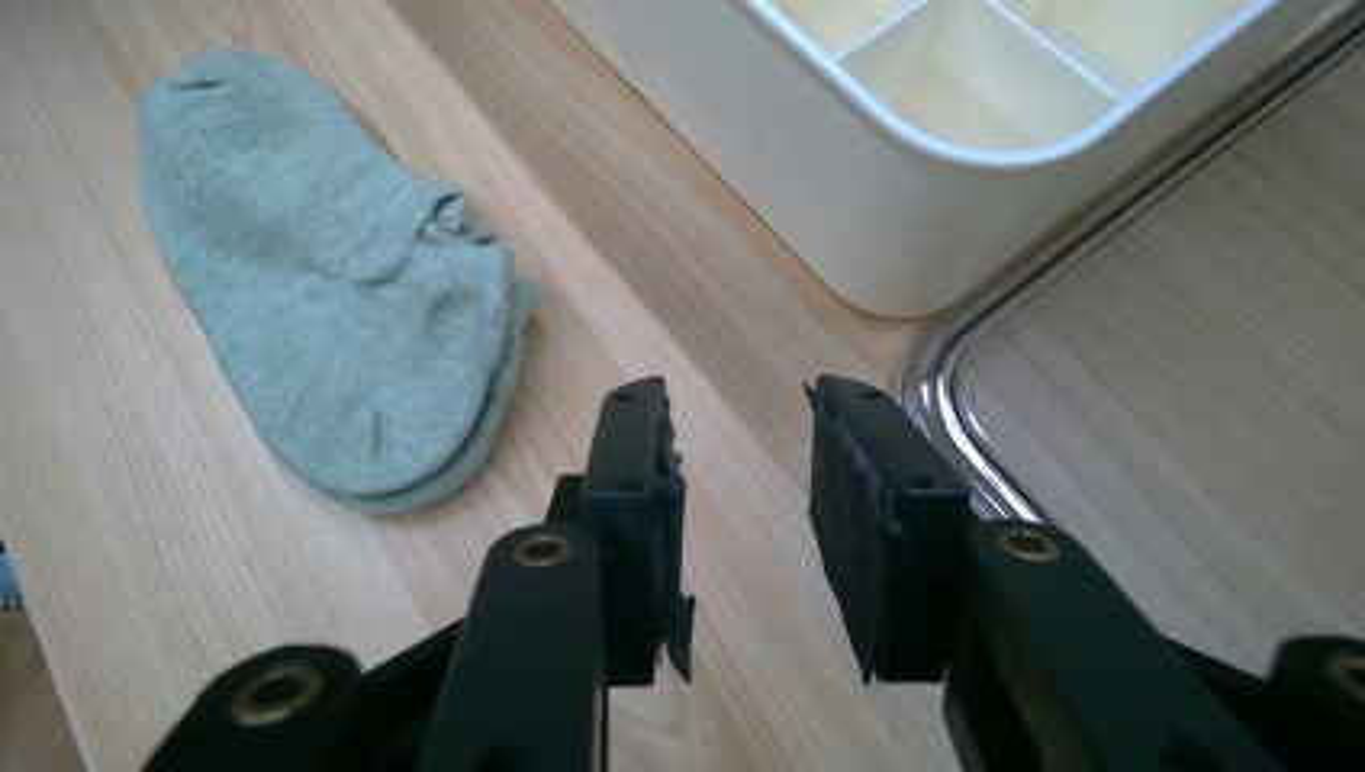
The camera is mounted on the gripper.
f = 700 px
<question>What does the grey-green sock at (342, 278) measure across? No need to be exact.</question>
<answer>approximately 8 centimetres</answer>
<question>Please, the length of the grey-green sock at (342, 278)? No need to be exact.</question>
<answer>approximately 14 centimetres</answer>
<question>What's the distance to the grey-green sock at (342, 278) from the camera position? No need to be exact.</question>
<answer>approximately 20 centimetres</answer>
